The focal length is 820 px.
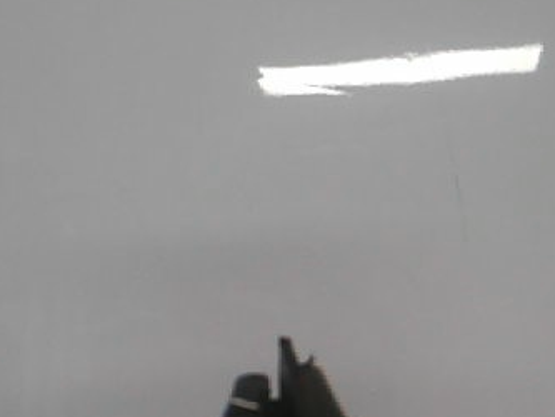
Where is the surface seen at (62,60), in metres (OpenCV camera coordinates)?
(-0.092, -0.063, 0.352)

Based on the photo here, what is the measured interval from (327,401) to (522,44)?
27.0cm

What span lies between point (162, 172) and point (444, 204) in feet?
0.396

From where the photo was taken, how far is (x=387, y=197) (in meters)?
0.348

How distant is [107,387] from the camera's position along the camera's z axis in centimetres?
36.3

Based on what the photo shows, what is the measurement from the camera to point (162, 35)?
1.141 ft

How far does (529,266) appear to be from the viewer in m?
0.349

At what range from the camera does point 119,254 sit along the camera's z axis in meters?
0.357

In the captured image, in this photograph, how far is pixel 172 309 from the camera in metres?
0.358

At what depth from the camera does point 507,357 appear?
13.92 inches

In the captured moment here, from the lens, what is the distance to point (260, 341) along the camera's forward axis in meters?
0.357

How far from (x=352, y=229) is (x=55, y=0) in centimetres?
15.9

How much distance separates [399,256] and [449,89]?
73 millimetres

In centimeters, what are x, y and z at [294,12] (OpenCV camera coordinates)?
(0.7, -8.2, 34.3)

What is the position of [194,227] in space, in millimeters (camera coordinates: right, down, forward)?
(-36, 8, 354)

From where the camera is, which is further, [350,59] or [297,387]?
[350,59]

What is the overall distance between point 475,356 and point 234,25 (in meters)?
0.174

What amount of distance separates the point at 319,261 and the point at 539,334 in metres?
0.098

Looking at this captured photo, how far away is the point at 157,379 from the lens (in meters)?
0.362

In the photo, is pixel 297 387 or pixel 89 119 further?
pixel 89 119

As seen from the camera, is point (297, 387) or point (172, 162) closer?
point (297, 387)
